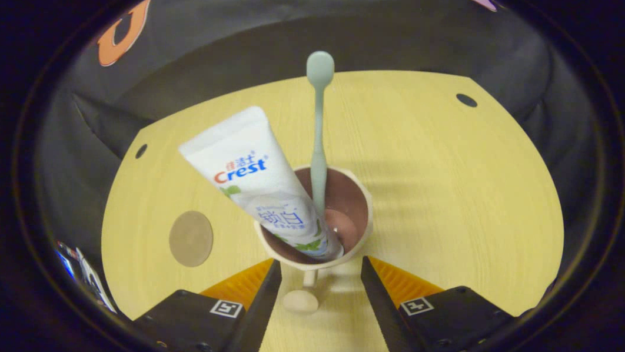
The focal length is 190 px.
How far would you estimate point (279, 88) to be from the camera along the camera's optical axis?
36.6 centimetres

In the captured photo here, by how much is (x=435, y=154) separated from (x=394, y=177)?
7.9cm

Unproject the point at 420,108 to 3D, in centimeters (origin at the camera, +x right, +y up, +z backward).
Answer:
(18.9, 13.7, -27.2)

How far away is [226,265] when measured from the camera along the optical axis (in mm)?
187

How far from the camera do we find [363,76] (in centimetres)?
34.6

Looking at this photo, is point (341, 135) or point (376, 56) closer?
point (341, 135)

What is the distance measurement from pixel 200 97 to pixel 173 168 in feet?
0.792

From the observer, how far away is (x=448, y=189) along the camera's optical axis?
193mm

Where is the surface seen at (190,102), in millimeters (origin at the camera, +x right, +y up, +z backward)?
(-333, 228, -396)

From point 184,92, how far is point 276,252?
508mm

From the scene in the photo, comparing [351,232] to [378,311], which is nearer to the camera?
[378,311]

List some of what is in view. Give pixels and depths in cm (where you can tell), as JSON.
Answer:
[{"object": "beige cup", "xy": [364, 227]}, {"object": "coaster", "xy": [191, 238], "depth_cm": 21.0}, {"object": "white toothpaste tube", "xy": [261, 179]}, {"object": "pale green toothbrush", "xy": [318, 137]}, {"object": "wooden desk", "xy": [446, 196], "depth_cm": 18.9}]

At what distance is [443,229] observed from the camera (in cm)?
17.0

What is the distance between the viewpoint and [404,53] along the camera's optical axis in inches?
11.79

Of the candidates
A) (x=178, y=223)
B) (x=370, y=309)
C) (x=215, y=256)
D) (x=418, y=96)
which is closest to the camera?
(x=370, y=309)

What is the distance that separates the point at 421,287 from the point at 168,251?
318 millimetres

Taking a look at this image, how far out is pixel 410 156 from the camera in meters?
0.227

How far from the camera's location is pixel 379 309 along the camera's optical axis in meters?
0.077
